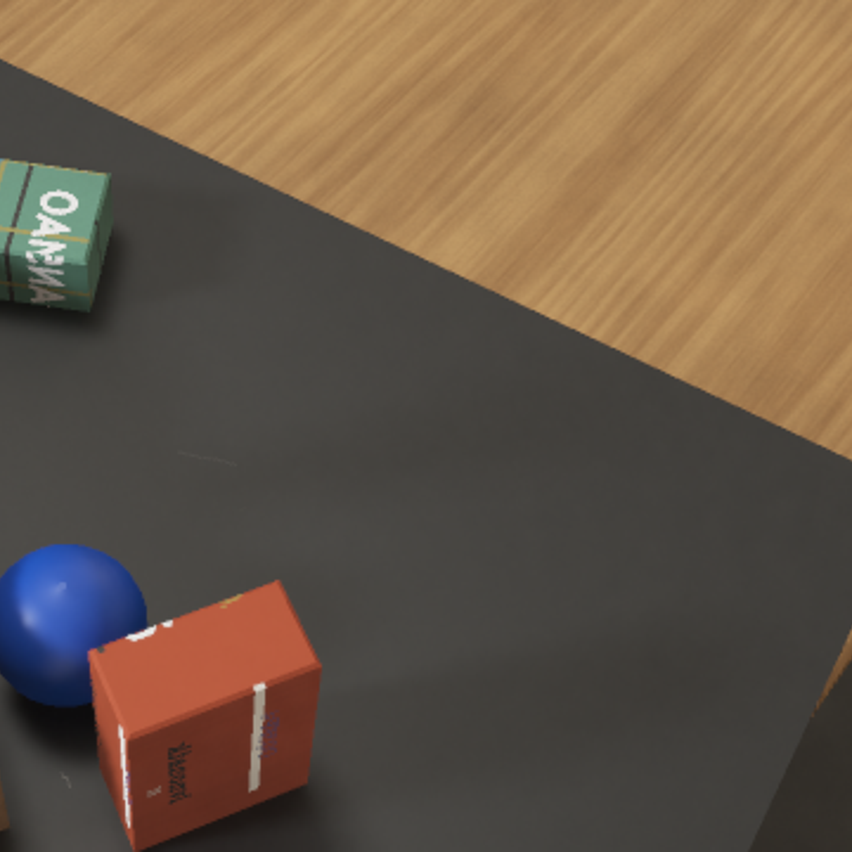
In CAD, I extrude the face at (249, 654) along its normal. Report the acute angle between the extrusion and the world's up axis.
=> 0°
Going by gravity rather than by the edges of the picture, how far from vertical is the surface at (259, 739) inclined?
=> 0°
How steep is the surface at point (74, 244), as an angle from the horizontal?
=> 1°
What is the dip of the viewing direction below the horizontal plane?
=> 56°
